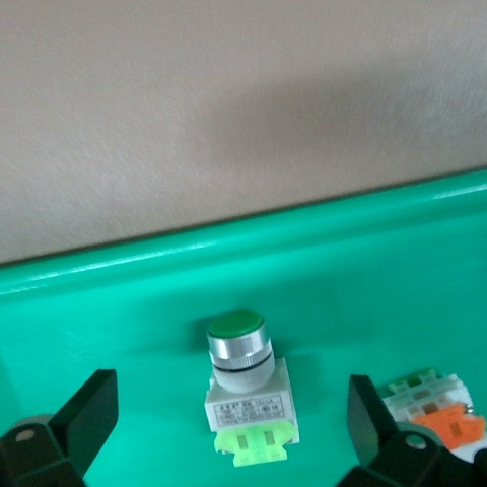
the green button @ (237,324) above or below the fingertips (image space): Above
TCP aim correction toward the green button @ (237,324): Right: 0cm, up: 3cm
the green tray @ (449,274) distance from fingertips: 11cm
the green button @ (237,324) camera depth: 17cm
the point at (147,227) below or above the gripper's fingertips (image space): Above
